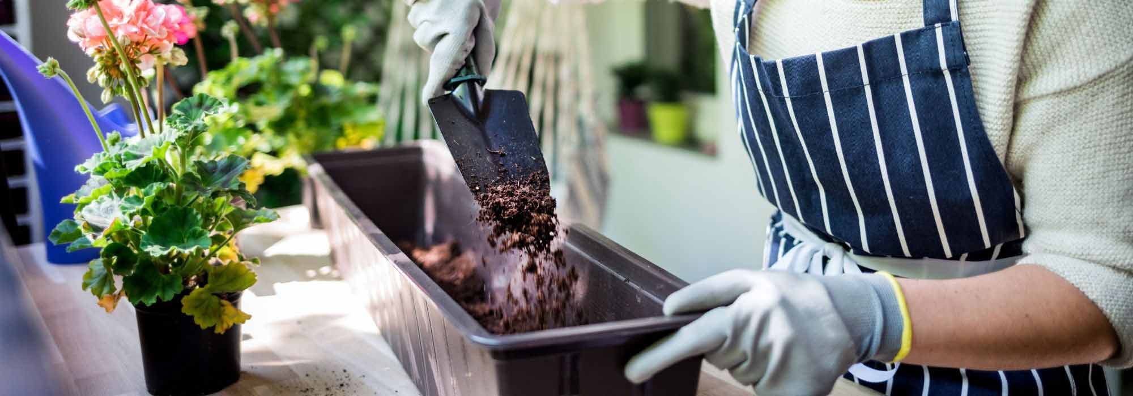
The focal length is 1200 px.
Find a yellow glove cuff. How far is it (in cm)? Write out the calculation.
Pixel: (903, 317)
Endpoints: (891, 274), (904, 357)
Size in the image = sqrt((904 - 891)**2 + (357 - 274)**2) = 84 px
Actual size ~ 7.7 cm
Depth = focal length * actual size / size in the image = 1200 * 7.7 / 84 = 110.0 cm
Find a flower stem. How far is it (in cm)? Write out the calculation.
Pixel: (85, 110)
Endpoints: (61, 69), (107, 150)
Size in the image = sqrt((107 - 61)**2 + (150 - 69)**2) = 93 px
Actual size ~ 9.9 cm
Depth = focal length * actual size / size in the image = 1200 * 9.9 / 93 = 127.7 cm
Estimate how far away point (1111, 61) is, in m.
1.085
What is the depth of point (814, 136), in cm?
131.4
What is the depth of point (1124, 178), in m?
1.098
